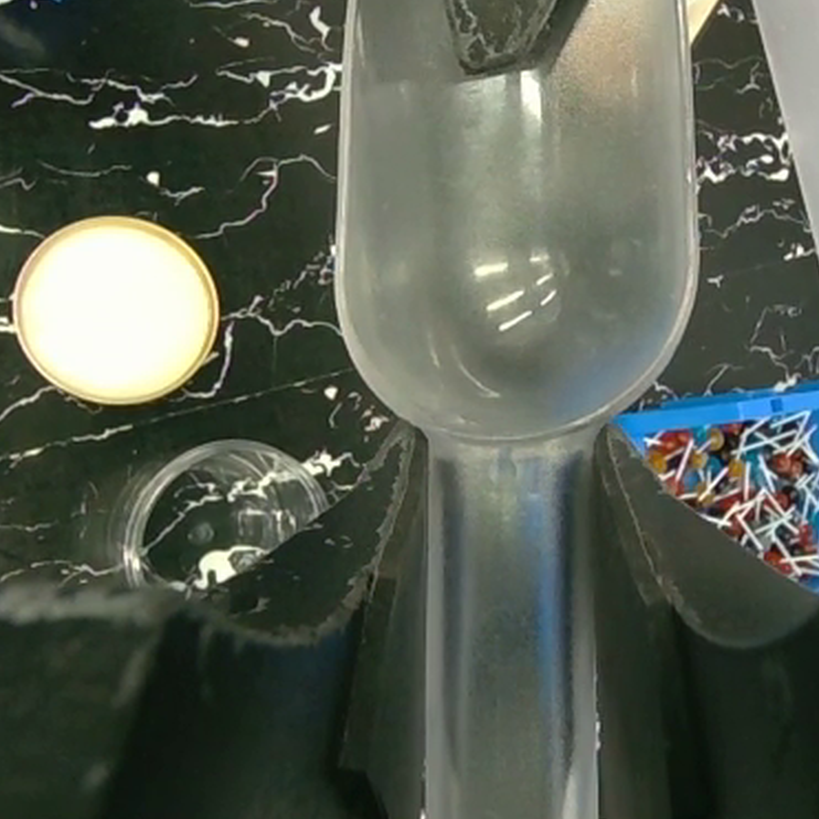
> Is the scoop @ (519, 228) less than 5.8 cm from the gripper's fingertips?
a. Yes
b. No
a. Yes
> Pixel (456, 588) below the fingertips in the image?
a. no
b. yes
b. yes
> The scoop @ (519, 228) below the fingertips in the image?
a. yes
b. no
b. no
